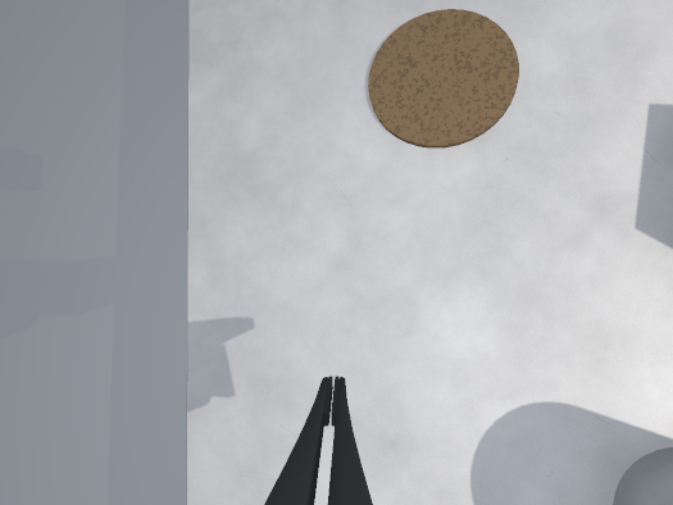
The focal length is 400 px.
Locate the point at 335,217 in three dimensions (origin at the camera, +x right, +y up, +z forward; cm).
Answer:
(0.0, 2.5, 28.6)

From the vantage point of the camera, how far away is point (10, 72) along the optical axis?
1776 millimetres

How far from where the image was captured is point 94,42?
5.508 feet

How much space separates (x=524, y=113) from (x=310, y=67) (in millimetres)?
161

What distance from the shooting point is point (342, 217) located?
28.4 centimetres

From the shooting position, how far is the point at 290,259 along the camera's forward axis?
290 millimetres

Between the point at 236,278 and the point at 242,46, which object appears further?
the point at 242,46

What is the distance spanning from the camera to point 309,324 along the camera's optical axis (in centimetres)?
27.6

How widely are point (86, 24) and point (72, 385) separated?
54.75 inches

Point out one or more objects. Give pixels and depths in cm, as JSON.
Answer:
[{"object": "coaster", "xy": [444, 78], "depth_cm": 27.9}]

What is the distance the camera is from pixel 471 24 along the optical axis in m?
0.281

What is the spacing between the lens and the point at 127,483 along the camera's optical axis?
4.207 ft

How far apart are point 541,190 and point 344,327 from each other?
156 millimetres

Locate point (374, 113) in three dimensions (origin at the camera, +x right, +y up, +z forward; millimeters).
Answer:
(29, 100, 293)

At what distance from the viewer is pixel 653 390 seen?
0.212 m

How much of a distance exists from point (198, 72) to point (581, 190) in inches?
11.99

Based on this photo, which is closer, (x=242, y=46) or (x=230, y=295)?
(x=230, y=295)
